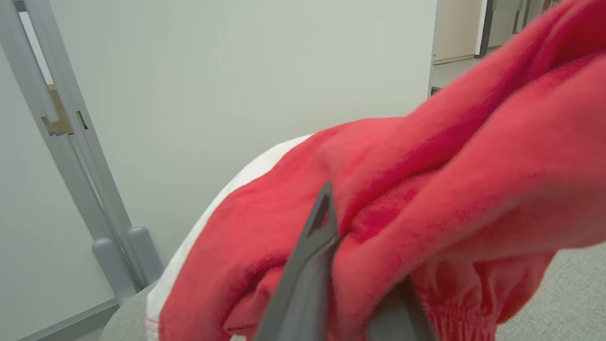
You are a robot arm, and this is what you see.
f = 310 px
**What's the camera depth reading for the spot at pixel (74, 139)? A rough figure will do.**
0.59 metres

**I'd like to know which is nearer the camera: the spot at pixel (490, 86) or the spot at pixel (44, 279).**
the spot at pixel (490, 86)

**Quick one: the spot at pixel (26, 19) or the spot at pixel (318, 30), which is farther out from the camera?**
the spot at pixel (318, 30)

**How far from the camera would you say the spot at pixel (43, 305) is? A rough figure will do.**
0.66 metres

